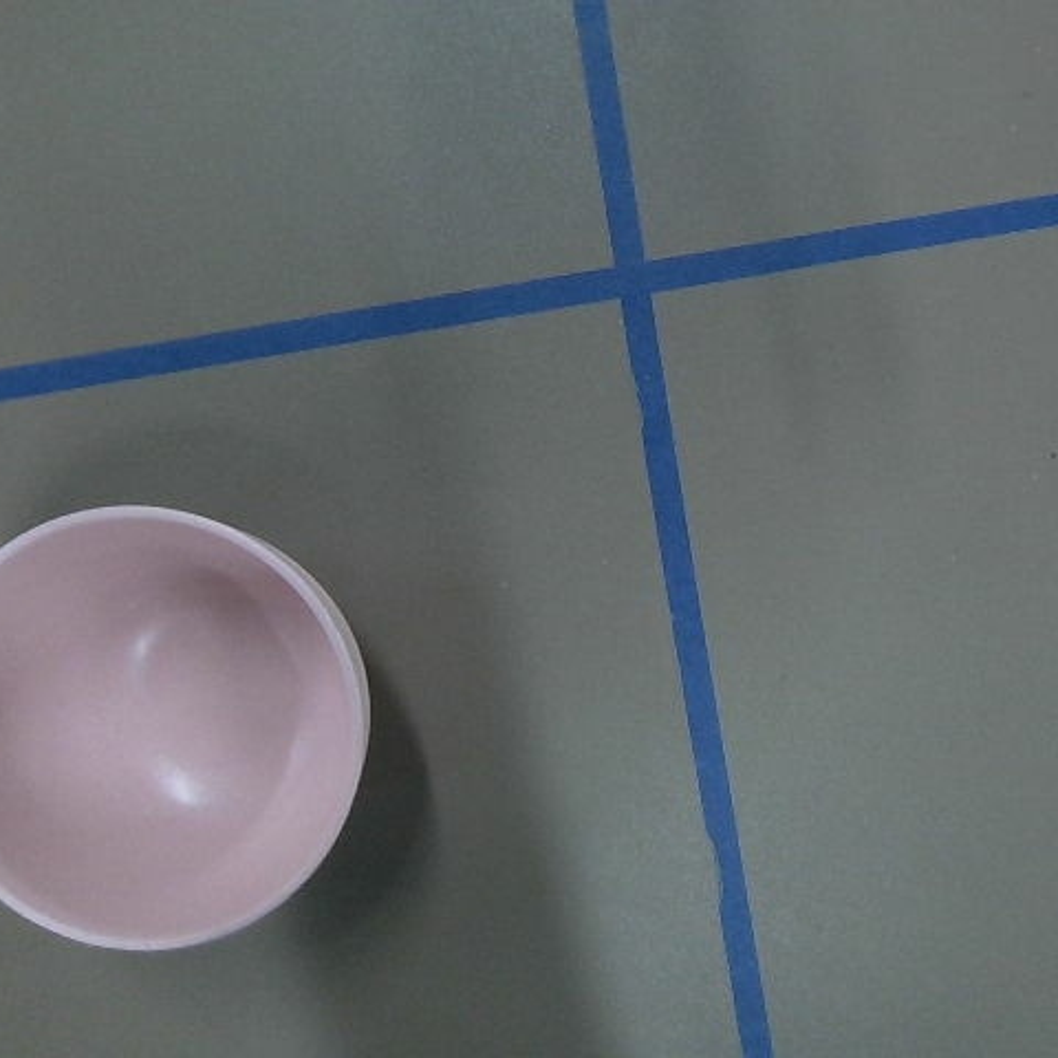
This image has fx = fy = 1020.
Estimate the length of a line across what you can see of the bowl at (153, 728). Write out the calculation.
Physical size ≈ 12.1 cm
Opposite edges: (167, 510), (167, 948)
Size in the image = 948 - 510 = 438 px
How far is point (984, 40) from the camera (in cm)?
32.5
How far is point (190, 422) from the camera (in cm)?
32.8
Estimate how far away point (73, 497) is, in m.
0.329
